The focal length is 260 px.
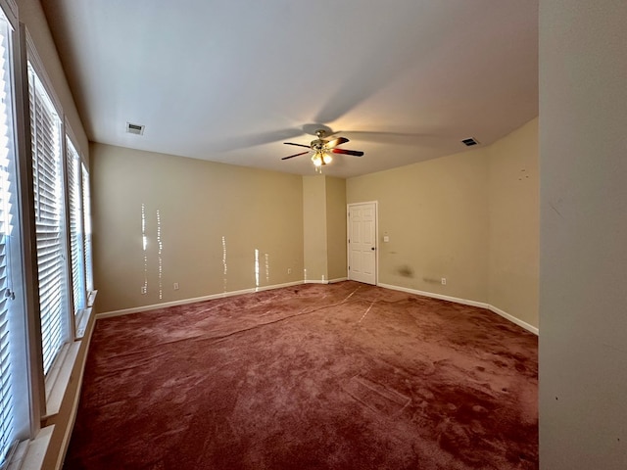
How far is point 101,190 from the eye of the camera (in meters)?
3.83

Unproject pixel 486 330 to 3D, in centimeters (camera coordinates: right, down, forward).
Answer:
(223, 123, 332)

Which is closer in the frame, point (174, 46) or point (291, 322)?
point (174, 46)

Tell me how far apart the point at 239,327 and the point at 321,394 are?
174 centimetres

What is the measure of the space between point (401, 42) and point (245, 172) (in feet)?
13.0

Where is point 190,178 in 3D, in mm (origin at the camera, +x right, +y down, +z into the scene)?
(-2189, -1003, 4578)

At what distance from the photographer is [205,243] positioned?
475cm

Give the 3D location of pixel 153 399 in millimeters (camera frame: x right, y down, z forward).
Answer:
(-1275, 1306, 2047)

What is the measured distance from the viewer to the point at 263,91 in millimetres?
2441

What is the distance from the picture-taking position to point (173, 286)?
442 centimetres

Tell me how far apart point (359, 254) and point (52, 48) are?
223 inches

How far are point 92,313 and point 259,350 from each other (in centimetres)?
229

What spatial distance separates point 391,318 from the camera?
3.80m

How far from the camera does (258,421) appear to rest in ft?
5.92

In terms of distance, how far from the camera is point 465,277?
175 inches

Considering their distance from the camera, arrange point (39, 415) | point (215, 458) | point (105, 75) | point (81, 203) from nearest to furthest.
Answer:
point (39, 415) < point (215, 458) < point (105, 75) < point (81, 203)

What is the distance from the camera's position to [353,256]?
644cm

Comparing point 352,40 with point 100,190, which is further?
point 100,190

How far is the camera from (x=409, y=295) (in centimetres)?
509

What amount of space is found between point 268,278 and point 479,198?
14.0 feet

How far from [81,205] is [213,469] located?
3.00m

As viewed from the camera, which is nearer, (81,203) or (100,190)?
(81,203)

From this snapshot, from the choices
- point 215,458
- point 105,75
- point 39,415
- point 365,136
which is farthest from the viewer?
point 365,136
